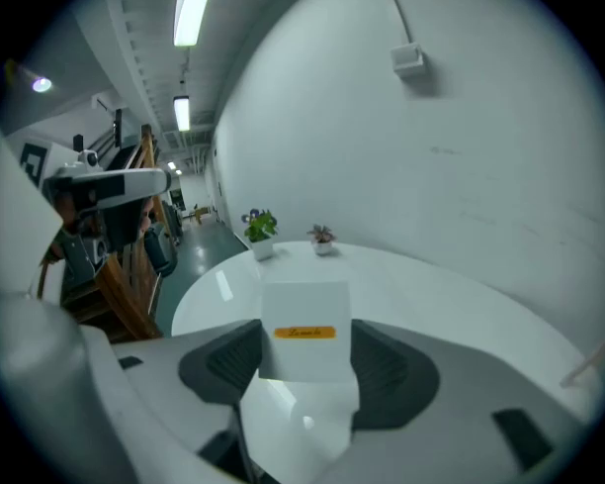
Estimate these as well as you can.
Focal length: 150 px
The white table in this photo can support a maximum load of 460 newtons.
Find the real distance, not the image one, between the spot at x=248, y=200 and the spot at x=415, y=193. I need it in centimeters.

~156.1 centimetres

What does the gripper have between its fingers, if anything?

A white box with an orange label

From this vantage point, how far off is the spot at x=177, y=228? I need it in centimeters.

~304.6 centimetres

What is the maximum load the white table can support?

The white table can support a maximum load of 460 newtons.

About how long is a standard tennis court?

A standard tennis court is about 23.8 metres (78 feet) long.

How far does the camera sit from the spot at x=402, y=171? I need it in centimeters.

~36.4 centimetres

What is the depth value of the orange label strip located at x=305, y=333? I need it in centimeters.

~9.0 centimetres

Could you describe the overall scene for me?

This is a wide, fisheye view of a long indoor space with a white wall on the right and strip lights on the ceiling. A glossy white table with two small potted plants stands by the wall, and the gripper is in the foreground. On the left there is a wooden structure and other equipment beside a greenish floor.

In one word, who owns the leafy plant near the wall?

Unknown

